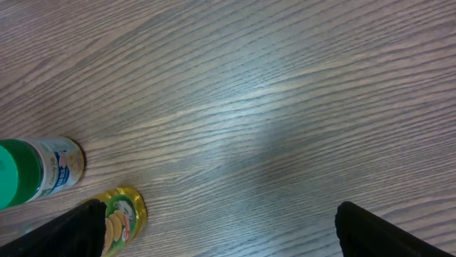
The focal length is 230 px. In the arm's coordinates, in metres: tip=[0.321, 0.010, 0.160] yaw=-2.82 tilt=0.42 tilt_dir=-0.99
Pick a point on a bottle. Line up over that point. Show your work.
Bottle: pixel (41, 160)
Where the gripper would land: (243, 155)
Error right in the image ≈ -0.200 m
Error up in the image ≈ -0.002 m
Image right, in the arm's axes = (cos(yaw), sin(yaw)) = (cos(-2.82), sin(-2.82)) = (-0.949, -0.316)
Image up, in the arm's axes = (-sin(yaw), cos(yaw)) = (0.316, -0.949)
Move = error right × image right + error up × image up = -0.200 × (-0.949, -0.316) + (-0.002) × (0.316, -0.949) = (0.189, 0.065) m
Target = tip + move = (0.321, 0.010) + (0.189, 0.065) = (0.510, 0.075) m
Length of the move = √(0.189² + 0.065²) = 0.200 m
Lined up already (within 0.02 m)? 0.200 ≥ 0.02, so no
